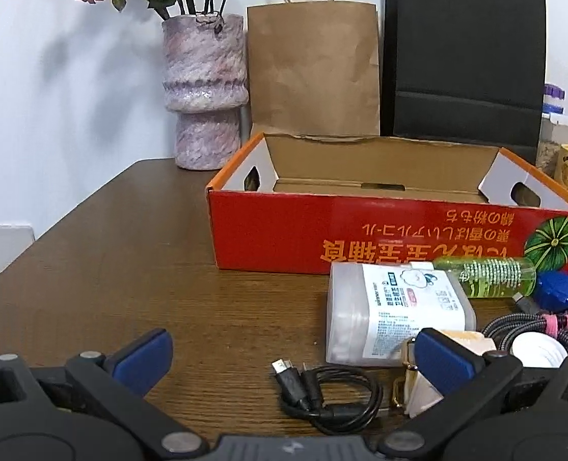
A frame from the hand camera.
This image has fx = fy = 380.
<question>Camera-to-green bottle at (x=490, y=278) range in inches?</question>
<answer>Roughly 10.0 inches</answer>
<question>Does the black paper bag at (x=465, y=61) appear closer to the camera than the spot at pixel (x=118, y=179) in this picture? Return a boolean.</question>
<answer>True</answer>
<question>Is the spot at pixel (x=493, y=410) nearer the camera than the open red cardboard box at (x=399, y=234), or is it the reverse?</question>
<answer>The spot at pixel (x=493, y=410)</answer>
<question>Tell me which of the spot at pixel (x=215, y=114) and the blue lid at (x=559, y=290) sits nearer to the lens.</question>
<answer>The blue lid at (x=559, y=290)</answer>
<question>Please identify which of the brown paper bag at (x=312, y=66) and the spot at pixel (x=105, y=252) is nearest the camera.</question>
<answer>The spot at pixel (x=105, y=252)</answer>
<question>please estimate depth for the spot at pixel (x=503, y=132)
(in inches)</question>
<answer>Roughly 20.1 inches</answer>
